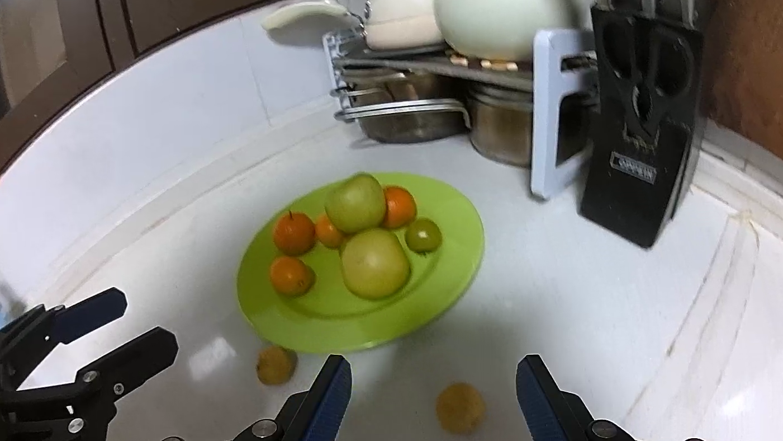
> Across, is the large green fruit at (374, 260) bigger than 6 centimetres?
No.
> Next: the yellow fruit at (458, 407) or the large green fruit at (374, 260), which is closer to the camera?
yellow fruit
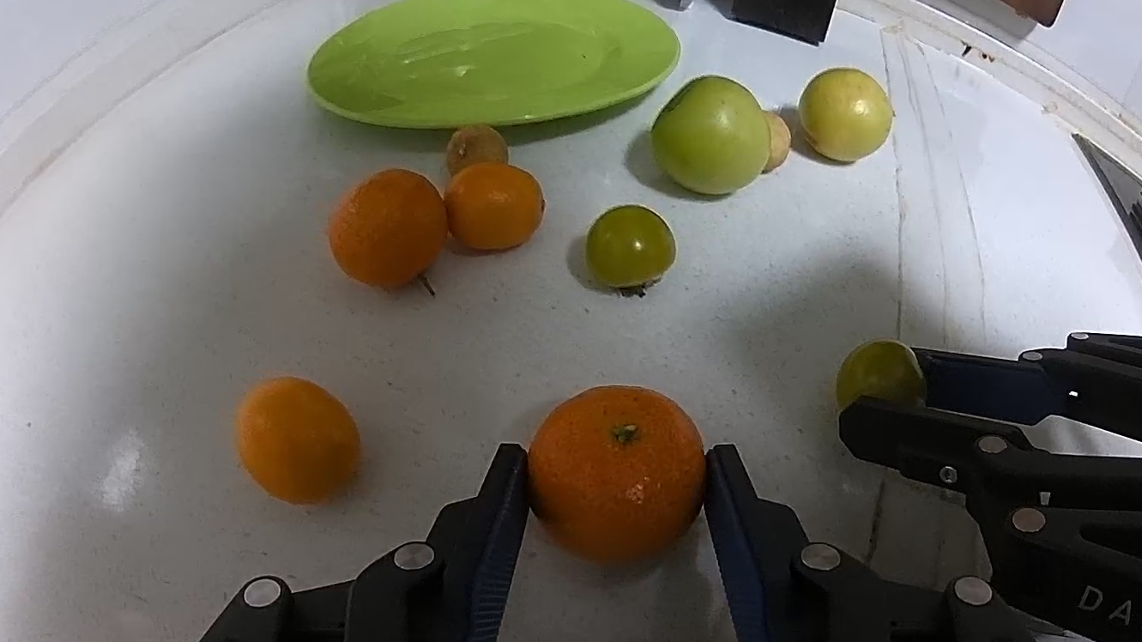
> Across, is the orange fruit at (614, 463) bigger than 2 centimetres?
Yes.
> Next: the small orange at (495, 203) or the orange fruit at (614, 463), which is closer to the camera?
orange fruit
